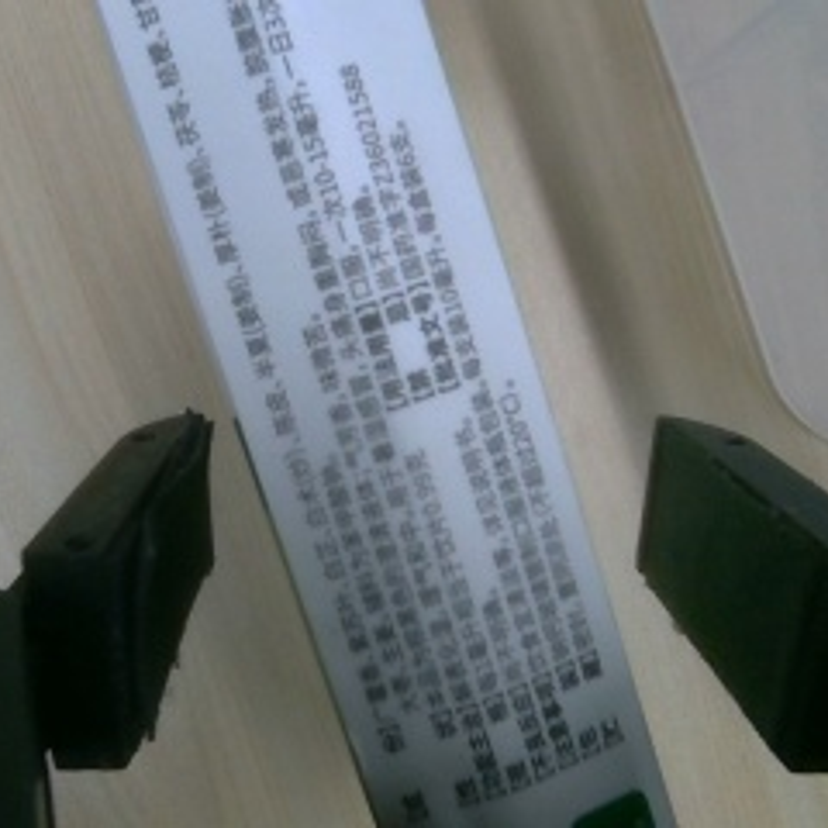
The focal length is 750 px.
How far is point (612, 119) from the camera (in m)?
0.160
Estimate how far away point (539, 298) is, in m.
0.163
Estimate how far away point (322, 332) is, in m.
0.063
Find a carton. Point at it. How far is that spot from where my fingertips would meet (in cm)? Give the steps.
Where the fingertips would meet: at (416, 471), depth ≈ 11.2 cm
Carton: at (388, 363), depth ≈ 6.4 cm
Ahead = object depth - fingertip depth = 6.4 - 11.2 = -4.8 cm
Right of the fingertips ≈ -0.6 cm
Down from the fingertips ≈ -1.3 cm
Total distance = sqrt(ahead^2 + right^2 + down^2) = sqrt((-4.8)^2 + (-0.6)^2 + (-1.3)^2) = 5.0 cm
